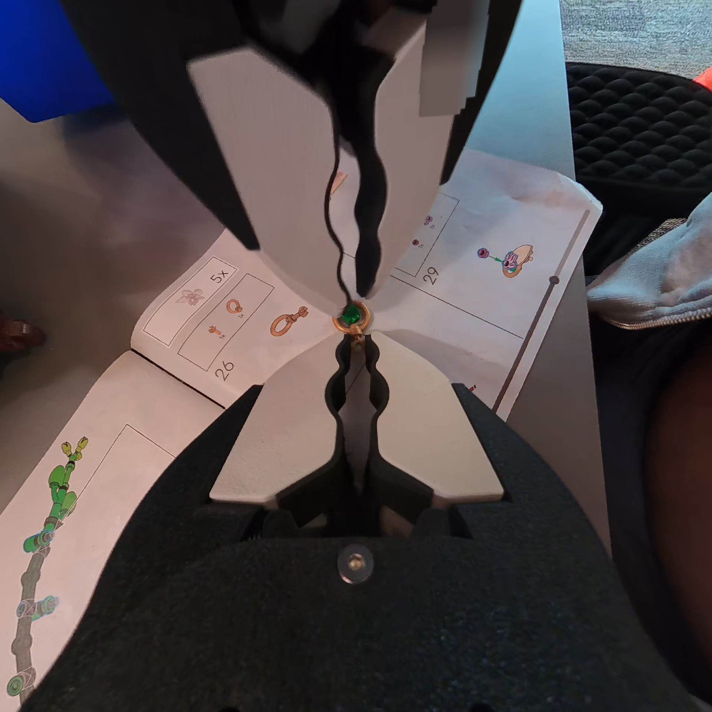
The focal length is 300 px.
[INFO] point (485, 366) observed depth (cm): 14.2
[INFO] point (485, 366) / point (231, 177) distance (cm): 12.5
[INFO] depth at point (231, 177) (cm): 7.0
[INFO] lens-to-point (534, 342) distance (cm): 14.4
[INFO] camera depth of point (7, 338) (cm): 14.0
